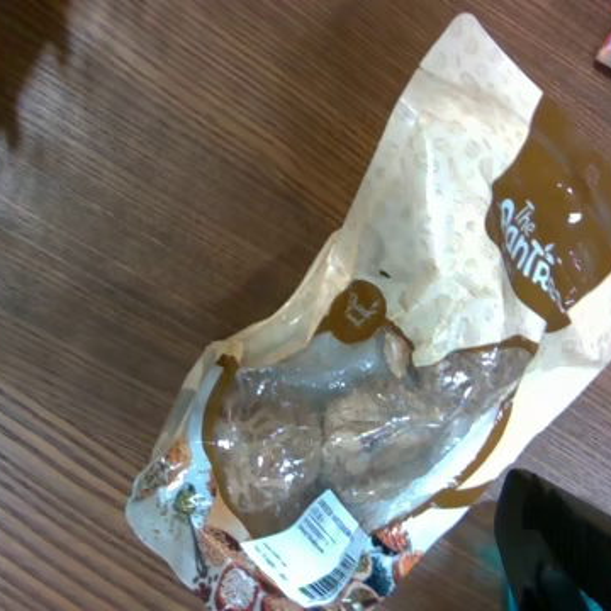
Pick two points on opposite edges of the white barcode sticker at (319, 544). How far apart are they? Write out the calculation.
True size ~ 3.7 cm
Edges: (274, 581), (352, 518)
Size in the image = sqrt((352 - 274)**2 + (581 - 518)**2) = 100 px
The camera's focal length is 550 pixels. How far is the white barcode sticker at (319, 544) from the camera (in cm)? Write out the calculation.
Distance from the camera = focal length * true size / size in the image = 550 * 3.7 / 100 = 20.4 cm
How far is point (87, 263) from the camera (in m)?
0.21
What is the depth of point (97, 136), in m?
0.20
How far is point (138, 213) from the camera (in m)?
0.21
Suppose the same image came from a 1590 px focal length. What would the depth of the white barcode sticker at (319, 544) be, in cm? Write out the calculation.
Distance from the camera = focal length * true size / size in the image = 1590 * 3.7 / 100 = 58.8 cm
